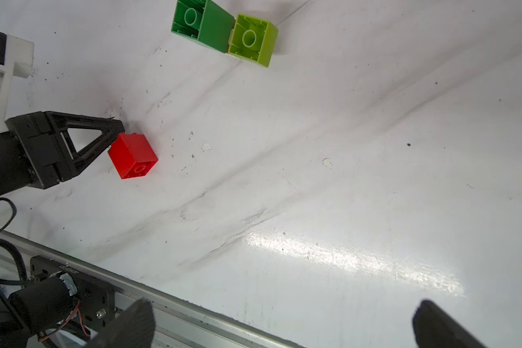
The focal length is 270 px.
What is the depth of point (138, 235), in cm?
35.6
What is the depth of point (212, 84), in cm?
29.2
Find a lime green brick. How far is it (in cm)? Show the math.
Pixel: (254, 35)
Edge pixels: (232, 33), (274, 46)
Size in the image = √((274 − 232)² + (46 − 33)²) = 44 px
Actual size ≈ 3.8 cm
Distance from the camera = focal length × actual size / size in the image = 270 × 3.8 / 44 = 23.3 cm
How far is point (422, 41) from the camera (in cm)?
21.2
